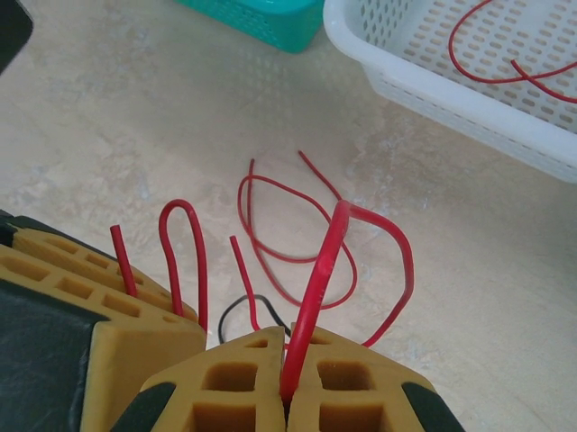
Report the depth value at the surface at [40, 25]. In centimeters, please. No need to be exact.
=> about 41 cm
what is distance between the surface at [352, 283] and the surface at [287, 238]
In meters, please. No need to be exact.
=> about 0.07 m
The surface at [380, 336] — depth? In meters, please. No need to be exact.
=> about 0.29 m
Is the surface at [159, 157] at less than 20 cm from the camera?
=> nope
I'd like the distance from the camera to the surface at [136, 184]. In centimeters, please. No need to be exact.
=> about 35 cm
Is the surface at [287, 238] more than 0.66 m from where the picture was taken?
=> nope
